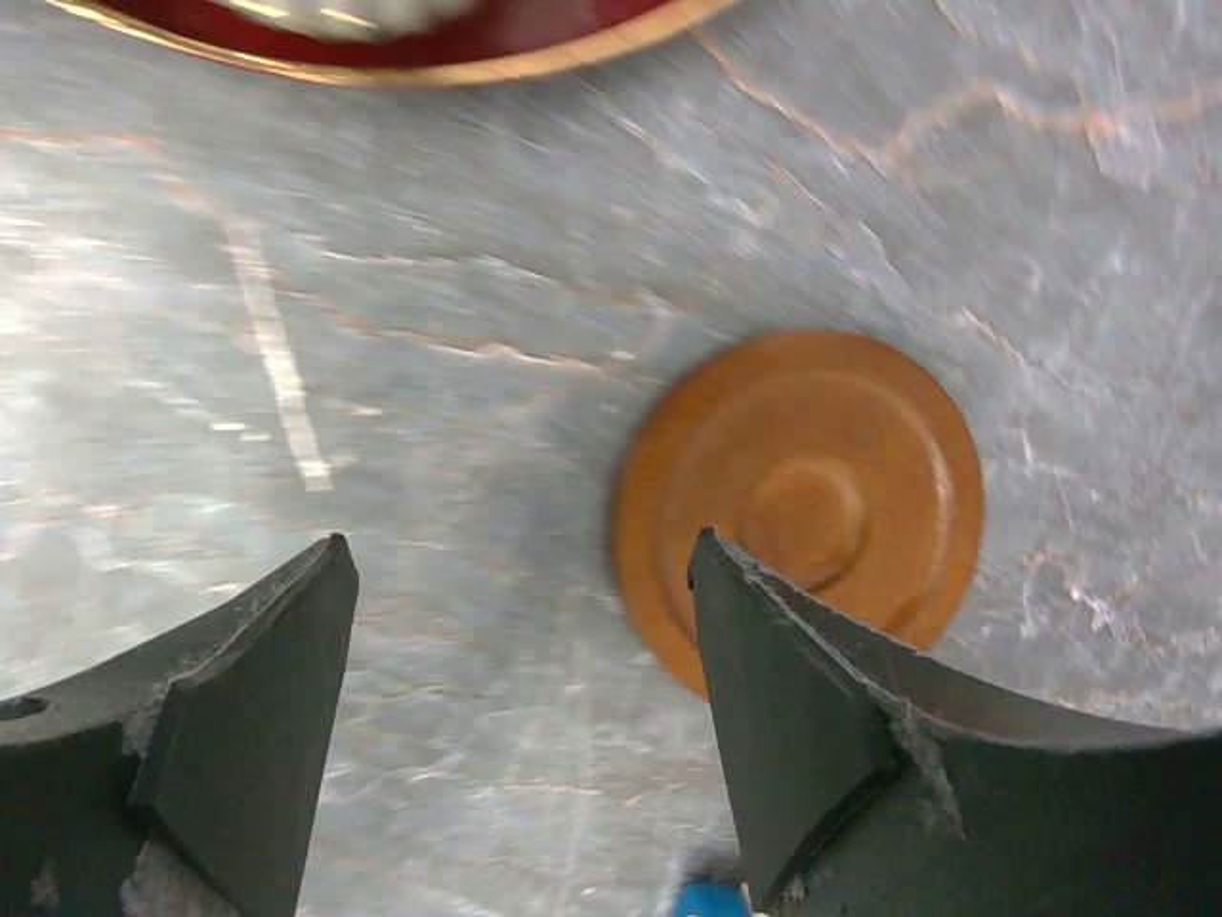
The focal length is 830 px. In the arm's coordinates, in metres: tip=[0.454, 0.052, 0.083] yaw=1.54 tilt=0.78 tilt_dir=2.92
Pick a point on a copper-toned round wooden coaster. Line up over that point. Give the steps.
Copper-toned round wooden coaster: at (800, 449)
Where the gripper would land: (473, 491)
Error right in the image ≈ 0.090 m
Error up in the image ≈ 0.011 m
Image right, in the arm's axes = (cos(yaw), sin(yaw)) = (cos(1.54), sin(1.54)) = (0.031, 1.000)
Image up, in the arm's axes = (-sin(yaw), cos(yaw)) = (-1.000, 0.031)
Move = error right × image right + error up × image up = 0.090 × (0.031, 1.000) + 0.011 × (-1.000, 0.031) = (-0.008, 0.090) m
Target = tip + move = (0.454, 0.052) + (-0.008, 0.090) = (0.446, 0.142) m
Length of the move = √((-0.008)² + 0.090²) = 0.090 m
Lined up to begin with (within 0.02 m)? 0.090 ≥ 0.02, so no
